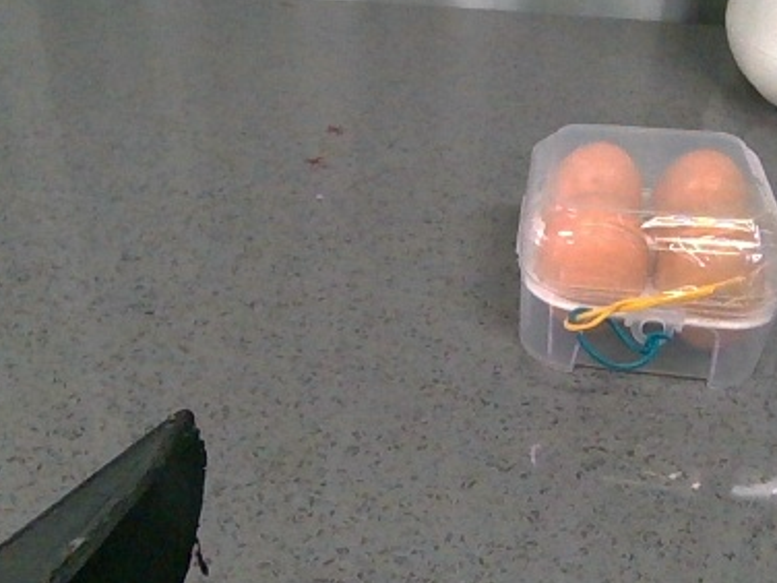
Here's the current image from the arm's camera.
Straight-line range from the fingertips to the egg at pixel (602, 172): 257 millimetres.
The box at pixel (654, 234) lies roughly 212 millimetres from the fingertips.
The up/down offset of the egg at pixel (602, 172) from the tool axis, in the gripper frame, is 69 millimetres down.
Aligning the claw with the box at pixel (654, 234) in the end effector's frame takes 60 millimetres to the right and 71 millimetres down.
